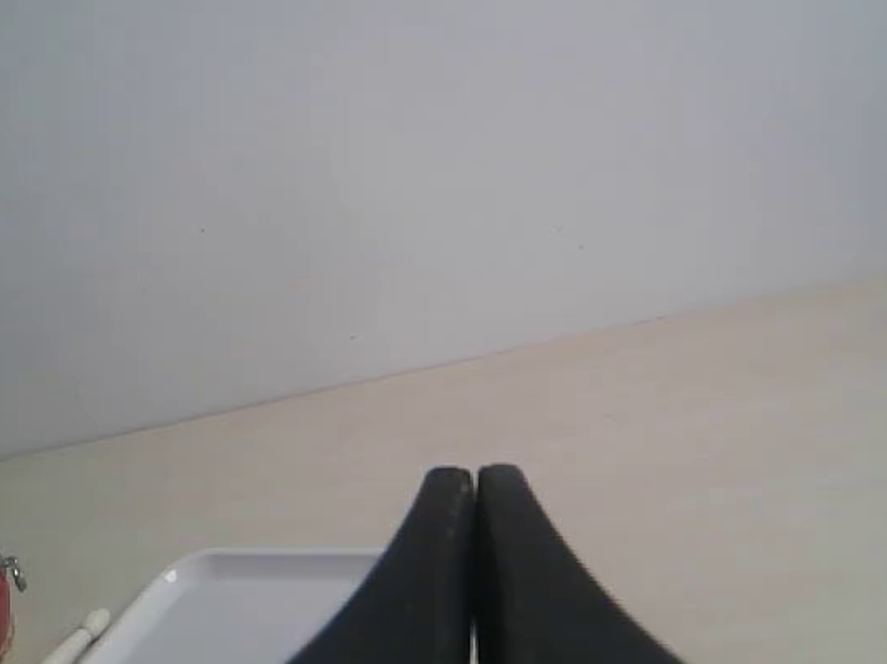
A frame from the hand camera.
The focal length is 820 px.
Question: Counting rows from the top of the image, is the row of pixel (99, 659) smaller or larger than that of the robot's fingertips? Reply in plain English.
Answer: The row number is larger for pixel (99, 659).

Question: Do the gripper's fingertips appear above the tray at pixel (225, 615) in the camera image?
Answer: Yes.

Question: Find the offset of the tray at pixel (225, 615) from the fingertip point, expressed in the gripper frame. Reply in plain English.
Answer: About 133 mm to the left, 250 mm down and 268 mm forward.

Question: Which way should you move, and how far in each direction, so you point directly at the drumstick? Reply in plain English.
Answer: Jog 222 mm to the left and 270 mm down.

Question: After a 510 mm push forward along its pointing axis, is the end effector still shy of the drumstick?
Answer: No.

